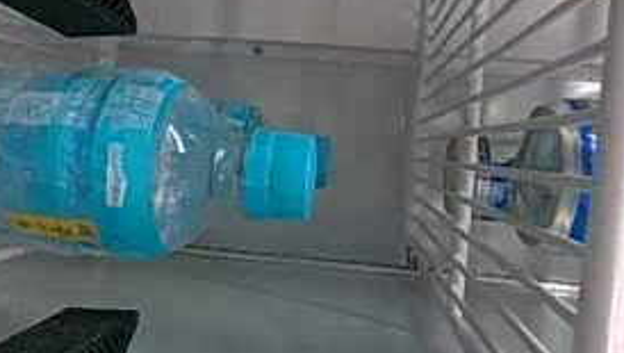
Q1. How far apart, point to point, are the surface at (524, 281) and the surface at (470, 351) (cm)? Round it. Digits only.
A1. 9

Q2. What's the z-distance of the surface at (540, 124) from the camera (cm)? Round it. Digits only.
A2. 15

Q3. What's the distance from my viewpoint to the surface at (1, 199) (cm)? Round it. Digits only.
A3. 15

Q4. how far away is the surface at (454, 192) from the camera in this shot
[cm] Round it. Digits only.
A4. 27

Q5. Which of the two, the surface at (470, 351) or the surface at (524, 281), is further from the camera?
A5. surface at (470, 351)

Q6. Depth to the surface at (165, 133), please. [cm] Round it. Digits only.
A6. 15

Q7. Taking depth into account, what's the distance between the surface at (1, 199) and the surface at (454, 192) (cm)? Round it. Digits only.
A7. 21

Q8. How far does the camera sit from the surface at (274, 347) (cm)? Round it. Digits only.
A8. 25

